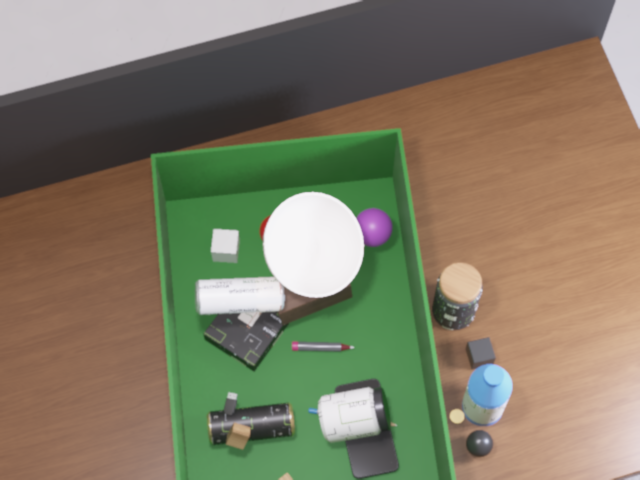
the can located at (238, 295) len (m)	0.13
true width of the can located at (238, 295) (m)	0.05
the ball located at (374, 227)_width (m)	0.05
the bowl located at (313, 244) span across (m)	0.15
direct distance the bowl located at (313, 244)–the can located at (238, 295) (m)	0.16
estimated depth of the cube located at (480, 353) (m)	2.22
